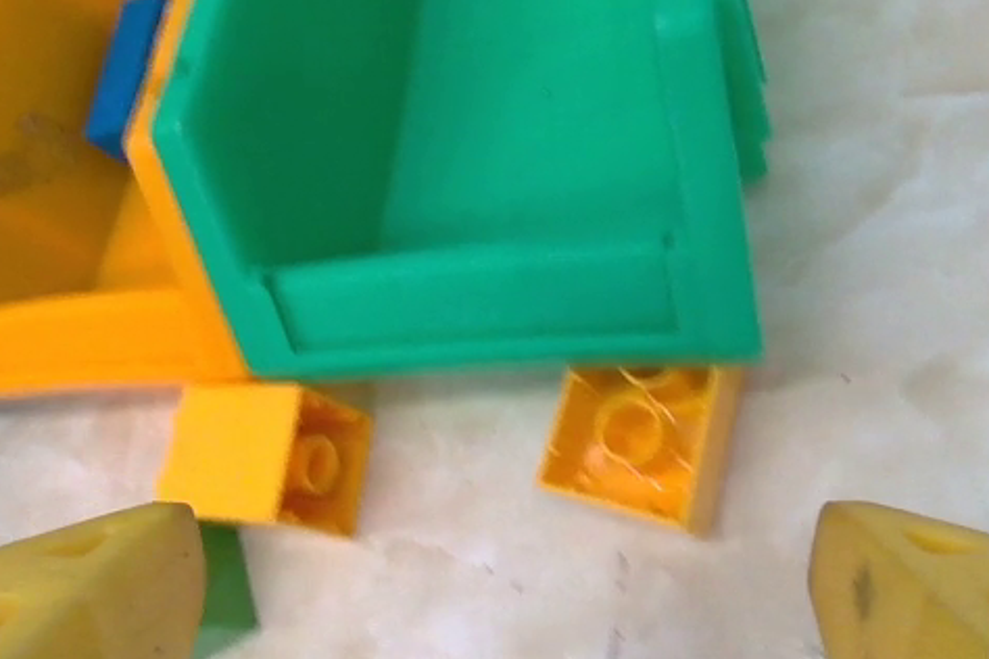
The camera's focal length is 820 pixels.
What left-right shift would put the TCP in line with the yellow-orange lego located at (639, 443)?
Right 27 millimeters.
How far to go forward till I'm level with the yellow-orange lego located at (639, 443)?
63 millimeters.
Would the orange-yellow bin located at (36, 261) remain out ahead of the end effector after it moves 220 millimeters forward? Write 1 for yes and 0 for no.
0
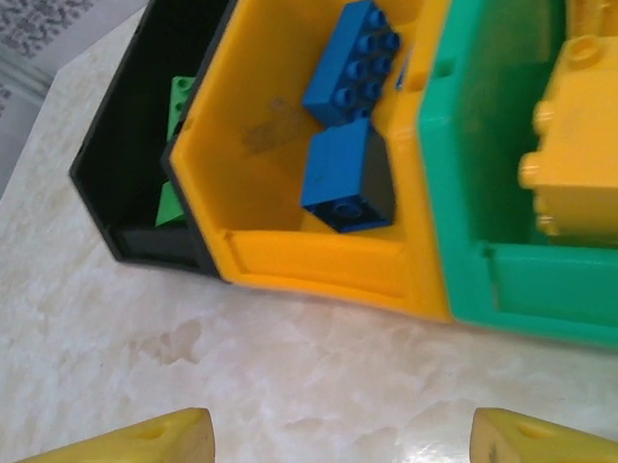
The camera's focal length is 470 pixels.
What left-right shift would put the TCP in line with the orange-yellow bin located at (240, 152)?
Left 46 millimeters.
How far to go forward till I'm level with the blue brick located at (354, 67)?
181 millimeters.
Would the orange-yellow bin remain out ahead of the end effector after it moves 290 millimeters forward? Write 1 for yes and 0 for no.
0
